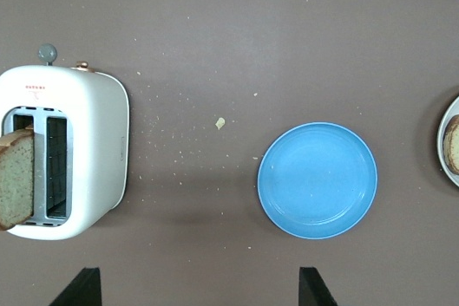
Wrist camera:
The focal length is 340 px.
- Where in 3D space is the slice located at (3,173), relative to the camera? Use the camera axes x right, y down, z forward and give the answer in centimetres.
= (-23.7, 2.8, 36.1)
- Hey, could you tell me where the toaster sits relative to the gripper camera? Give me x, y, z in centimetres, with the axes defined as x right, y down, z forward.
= (-17.7, -4.9, 40.5)
